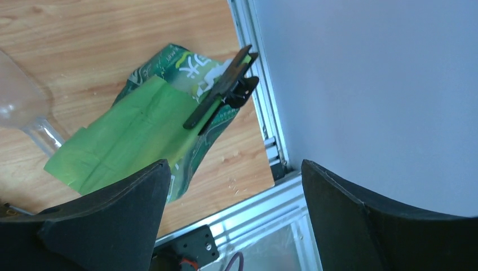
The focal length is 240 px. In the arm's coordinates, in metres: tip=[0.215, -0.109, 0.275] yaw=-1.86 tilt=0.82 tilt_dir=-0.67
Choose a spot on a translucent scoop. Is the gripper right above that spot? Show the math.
Translucent scoop: pixel (23, 101)
Spot straight below the gripper: (178, 125)
Error right in the picture ≈ -0.197 m
Error up in the picture ≈ 0.041 m
Picture right, in the arm's axes = (cos(yaw), sin(yaw)) = (cos(-1.86), sin(-1.86)) = (-0.285, -0.958)
Picture up, in the arm's axes = (-sin(yaw), cos(yaw)) = (0.958, -0.285)
Move = error right × picture right + error up × picture up = -0.197 × (-0.285, -0.958) + 0.041 × (0.958, -0.285) = (0.095, 0.177) m
New position = tip + move = (0.215, -0.109) + (0.095, 0.177) = (0.310, 0.068) m
Distance to move = √(0.095² + 0.177²) = 0.201 m
Lined up (within 0.02 m)? 0.201 ≥ 0.02, so no
